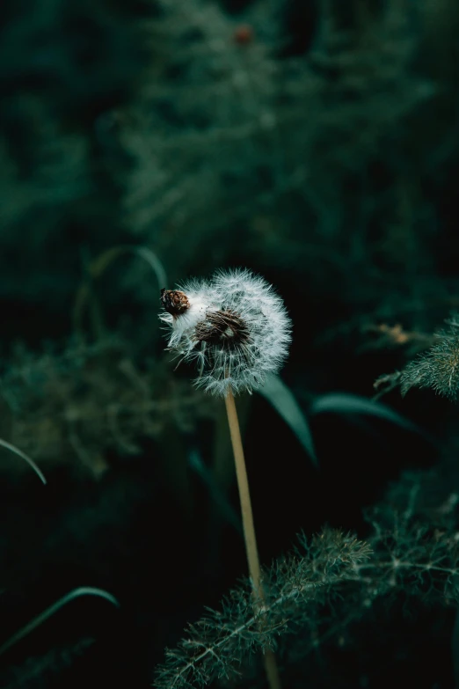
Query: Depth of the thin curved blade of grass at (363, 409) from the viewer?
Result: around 14.7 inches
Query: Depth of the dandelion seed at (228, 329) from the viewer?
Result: around 11.6 inches
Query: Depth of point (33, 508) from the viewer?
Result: around 17.9 inches
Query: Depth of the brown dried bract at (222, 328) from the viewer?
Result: around 11.6 inches
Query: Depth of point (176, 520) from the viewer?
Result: around 17.2 inches
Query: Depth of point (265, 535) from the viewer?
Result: around 16.0 inches
